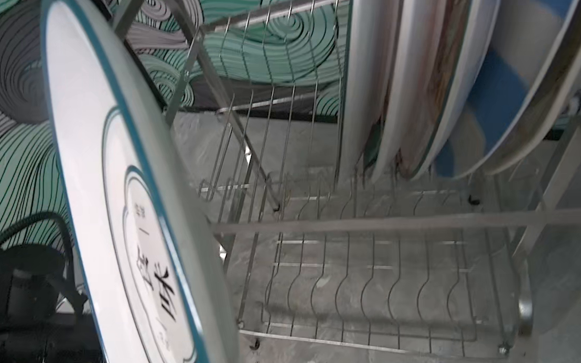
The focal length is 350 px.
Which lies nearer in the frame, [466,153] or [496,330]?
[466,153]

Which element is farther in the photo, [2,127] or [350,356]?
[2,127]

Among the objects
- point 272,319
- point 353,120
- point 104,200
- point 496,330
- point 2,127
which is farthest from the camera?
point 2,127

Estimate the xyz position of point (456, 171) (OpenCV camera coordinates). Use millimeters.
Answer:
(100, -4, 232)

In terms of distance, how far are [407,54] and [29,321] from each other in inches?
15.08

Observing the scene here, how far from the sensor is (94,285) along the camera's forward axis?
0.184 meters

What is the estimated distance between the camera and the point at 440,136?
0.206 metres

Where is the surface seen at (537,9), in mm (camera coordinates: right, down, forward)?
(101, -66, 168)

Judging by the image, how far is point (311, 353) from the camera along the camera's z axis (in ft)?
1.602

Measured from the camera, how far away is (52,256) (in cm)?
33.2

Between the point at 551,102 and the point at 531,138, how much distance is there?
0.018 m

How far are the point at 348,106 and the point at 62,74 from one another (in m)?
0.147

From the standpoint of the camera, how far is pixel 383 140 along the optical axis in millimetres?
224

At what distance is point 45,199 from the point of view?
0.715 m

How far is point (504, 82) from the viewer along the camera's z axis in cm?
18.6

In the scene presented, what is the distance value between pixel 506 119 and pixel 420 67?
47mm

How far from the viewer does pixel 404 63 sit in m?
0.190

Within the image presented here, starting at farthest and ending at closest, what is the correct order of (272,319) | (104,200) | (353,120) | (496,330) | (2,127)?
1. (2,127)
2. (272,319)
3. (496,330)
4. (353,120)
5. (104,200)

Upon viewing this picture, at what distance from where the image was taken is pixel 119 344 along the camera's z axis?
0.593 feet

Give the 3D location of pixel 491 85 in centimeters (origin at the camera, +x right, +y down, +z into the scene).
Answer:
(9.7, -4.3, 19.4)

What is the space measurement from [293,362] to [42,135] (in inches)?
25.99

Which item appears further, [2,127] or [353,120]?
[2,127]

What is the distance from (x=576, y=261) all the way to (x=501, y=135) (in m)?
0.408
